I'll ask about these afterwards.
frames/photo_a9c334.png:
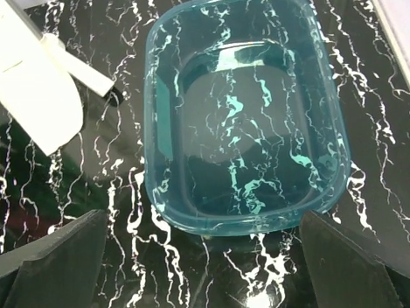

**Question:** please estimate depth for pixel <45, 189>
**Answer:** around 554 mm

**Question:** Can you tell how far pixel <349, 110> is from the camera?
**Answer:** around 512 mm

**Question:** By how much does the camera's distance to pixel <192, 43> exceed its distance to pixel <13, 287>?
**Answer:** around 530 mm

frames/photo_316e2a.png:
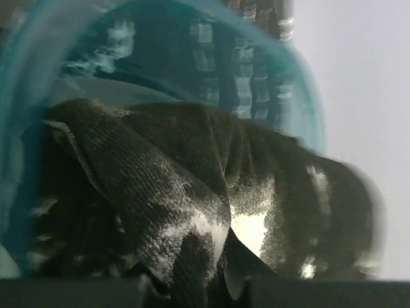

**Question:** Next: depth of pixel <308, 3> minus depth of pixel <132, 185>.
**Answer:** around 344 mm

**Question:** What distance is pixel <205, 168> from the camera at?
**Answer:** around 107 mm

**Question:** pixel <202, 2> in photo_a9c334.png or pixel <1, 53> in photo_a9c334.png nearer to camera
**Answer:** pixel <202, 2> in photo_a9c334.png

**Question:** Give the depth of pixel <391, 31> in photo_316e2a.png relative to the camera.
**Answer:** around 380 mm

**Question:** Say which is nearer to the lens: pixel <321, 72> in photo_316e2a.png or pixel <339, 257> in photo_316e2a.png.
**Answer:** pixel <339, 257> in photo_316e2a.png

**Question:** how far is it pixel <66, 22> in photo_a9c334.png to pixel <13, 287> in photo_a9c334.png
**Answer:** around 741 mm

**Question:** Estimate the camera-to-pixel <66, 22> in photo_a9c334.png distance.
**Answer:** around 712 mm

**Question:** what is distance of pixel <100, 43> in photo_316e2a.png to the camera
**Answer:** around 213 mm

